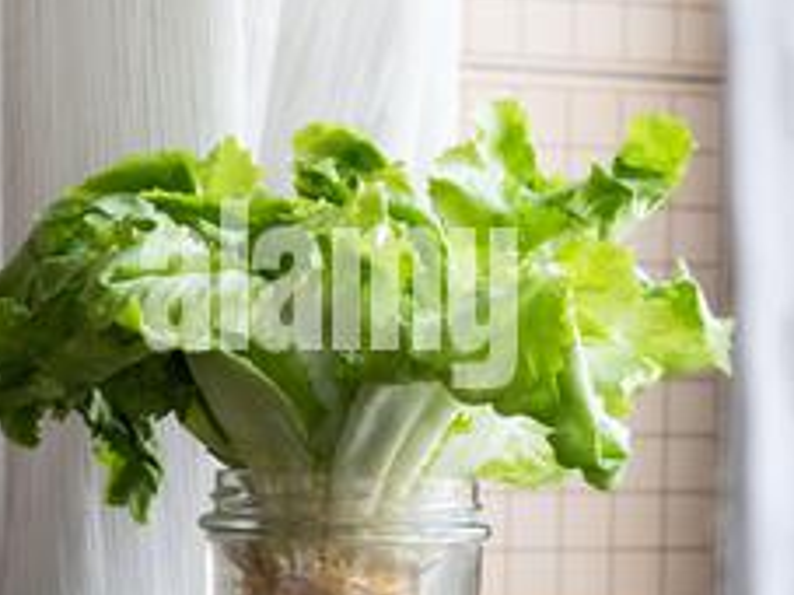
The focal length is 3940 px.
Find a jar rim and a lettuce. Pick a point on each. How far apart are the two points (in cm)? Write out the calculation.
Jar rim: pixel (341, 502), depth ≈ 129.7 cm
Lettuce: pixel (278, 334), depth ≈ 129.4 cm
Gap across the image ≈ 5.9 cm
Depth gap = 129.7 − 129.4 = 0.3 cm
Straight-line distance = √(gap across the image² + depth gap²) = √(5.9² + 0.3²) = 5.9 cm
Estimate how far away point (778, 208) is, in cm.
86.2
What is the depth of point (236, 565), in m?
1.30
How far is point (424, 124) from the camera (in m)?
1.58
